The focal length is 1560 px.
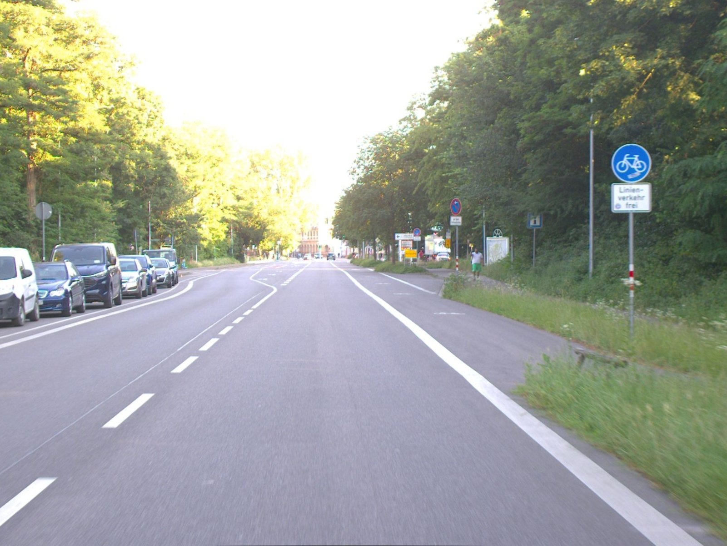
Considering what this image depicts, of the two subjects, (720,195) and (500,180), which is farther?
(500,180)

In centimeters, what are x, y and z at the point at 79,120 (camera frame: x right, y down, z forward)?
(-1436, -768, 7861)

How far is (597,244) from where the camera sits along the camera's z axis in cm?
5913

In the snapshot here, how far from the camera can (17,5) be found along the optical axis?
5978 centimetres

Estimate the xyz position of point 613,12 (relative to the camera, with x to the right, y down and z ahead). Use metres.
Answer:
(6.62, -6.82, 41.29)

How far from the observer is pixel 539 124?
60541mm

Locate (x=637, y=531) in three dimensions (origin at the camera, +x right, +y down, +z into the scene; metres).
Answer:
(1.45, 1.35, 8.25)

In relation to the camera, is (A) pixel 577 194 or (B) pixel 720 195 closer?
(B) pixel 720 195

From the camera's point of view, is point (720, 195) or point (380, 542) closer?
point (380, 542)

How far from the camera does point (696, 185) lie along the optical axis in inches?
1630

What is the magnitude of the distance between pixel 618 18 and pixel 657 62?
2.63 m

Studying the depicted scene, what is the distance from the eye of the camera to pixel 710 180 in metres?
39.9

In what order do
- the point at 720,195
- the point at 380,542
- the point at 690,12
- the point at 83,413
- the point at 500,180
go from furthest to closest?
the point at 500,180 → the point at 690,12 → the point at 720,195 → the point at 83,413 → the point at 380,542

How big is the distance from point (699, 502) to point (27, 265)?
2937cm

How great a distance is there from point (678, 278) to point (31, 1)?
2887 centimetres

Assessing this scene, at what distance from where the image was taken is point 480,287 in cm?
4721

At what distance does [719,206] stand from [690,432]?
30.1 metres

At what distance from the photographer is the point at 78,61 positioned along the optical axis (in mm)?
77608

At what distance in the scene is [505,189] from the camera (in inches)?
2758

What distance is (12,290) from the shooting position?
34.4 m

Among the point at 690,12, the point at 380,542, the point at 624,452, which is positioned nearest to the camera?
the point at 380,542

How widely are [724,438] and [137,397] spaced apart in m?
6.85

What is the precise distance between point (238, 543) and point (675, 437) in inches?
149
